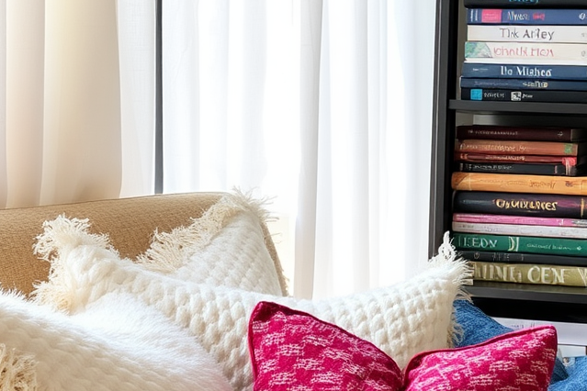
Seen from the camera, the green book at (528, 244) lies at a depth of 322.2 centimetres.
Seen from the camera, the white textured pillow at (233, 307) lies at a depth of 230.5 centimetres.
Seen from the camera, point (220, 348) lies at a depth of 227.7 centimetres.
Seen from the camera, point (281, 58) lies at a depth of 300.9 centimetres.
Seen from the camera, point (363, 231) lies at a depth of 315.0 centimetres.
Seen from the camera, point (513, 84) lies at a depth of 321.0 centimetres.
